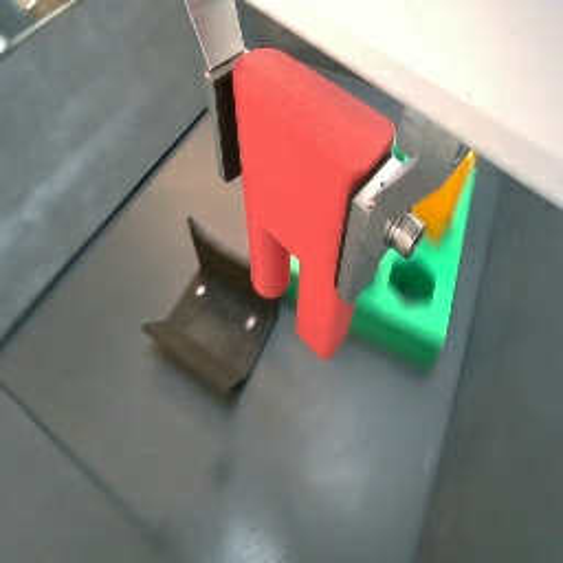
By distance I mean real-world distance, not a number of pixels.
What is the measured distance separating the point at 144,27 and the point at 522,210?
0.617 metres

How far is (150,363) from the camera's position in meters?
0.407

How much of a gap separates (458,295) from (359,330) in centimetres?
13.6

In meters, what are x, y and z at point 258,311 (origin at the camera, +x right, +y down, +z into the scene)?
(-0.021, 0.028, 0.423)

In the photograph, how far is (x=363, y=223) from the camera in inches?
4.26

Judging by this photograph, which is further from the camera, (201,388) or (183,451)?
(201,388)

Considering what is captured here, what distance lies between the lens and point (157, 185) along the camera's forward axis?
1.796ft

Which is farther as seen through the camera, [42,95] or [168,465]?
[42,95]

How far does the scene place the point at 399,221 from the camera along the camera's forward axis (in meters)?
0.106

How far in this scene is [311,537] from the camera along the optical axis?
31.9cm

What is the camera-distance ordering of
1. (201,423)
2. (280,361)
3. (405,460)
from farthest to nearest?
(280,361) > (201,423) > (405,460)

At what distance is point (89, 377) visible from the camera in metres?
0.403

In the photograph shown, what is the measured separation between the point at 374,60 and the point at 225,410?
0.344 meters

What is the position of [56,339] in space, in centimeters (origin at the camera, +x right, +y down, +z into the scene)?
(-27.6, 5.5, 42.9)

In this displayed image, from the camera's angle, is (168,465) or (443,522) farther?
(168,465)

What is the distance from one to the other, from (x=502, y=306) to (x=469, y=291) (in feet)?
0.159

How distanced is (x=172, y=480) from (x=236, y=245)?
0.240m

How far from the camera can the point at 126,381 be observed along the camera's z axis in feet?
1.307

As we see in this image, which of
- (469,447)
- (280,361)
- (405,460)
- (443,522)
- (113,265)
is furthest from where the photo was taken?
(113,265)

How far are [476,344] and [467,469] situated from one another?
116 mm

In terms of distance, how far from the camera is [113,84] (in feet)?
1.768

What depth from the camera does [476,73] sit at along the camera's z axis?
62 millimetres

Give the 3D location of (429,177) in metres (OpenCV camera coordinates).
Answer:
(0.042, -0.021, 0.093)
